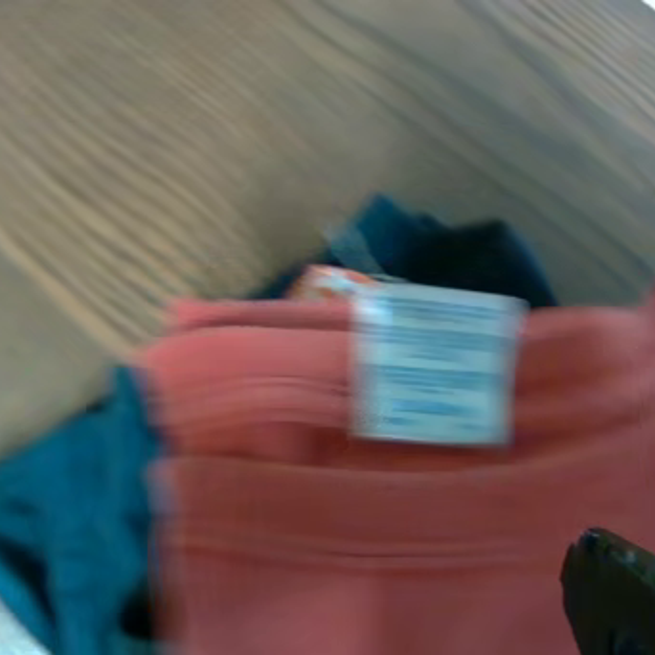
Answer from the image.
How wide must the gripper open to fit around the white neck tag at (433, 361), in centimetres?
Roughly 3.8 centimetres.
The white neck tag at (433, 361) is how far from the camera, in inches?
Roughly 5.7 inches.
